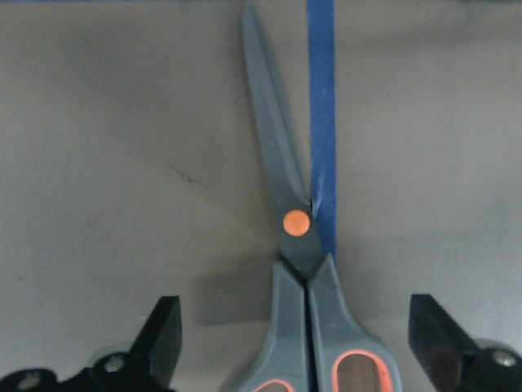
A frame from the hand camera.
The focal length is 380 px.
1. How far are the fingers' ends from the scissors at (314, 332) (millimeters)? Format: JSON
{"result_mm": 15}
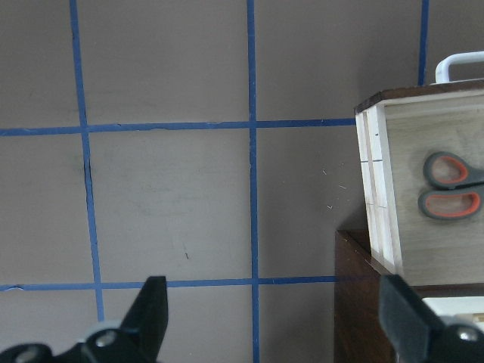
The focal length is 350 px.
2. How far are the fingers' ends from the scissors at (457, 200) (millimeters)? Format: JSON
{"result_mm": 331}
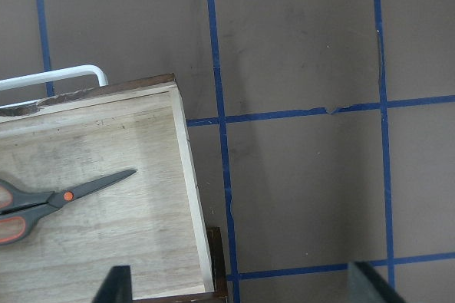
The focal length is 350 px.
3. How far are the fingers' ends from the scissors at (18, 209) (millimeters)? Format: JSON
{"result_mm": 339}
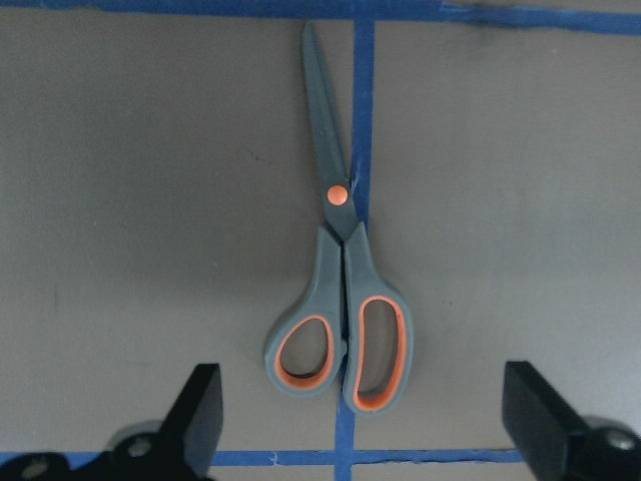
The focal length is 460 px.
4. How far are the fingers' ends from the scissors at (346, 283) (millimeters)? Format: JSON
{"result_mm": 86}
